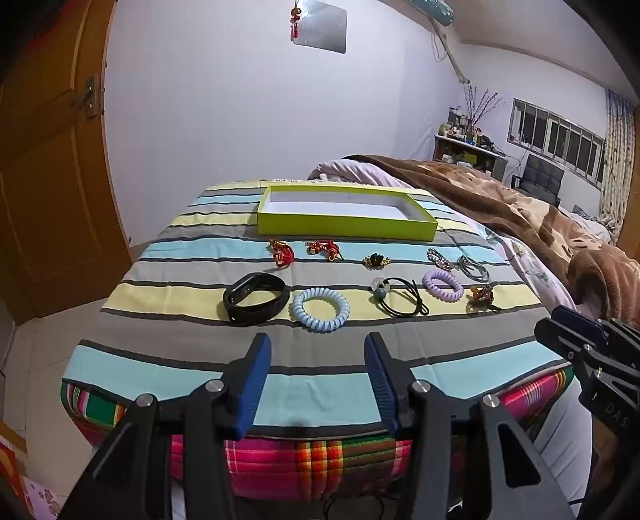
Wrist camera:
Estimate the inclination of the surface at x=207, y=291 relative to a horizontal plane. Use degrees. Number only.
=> 0
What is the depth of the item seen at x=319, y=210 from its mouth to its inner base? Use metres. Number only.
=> 0.031
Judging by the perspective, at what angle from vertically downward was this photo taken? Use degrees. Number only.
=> 57
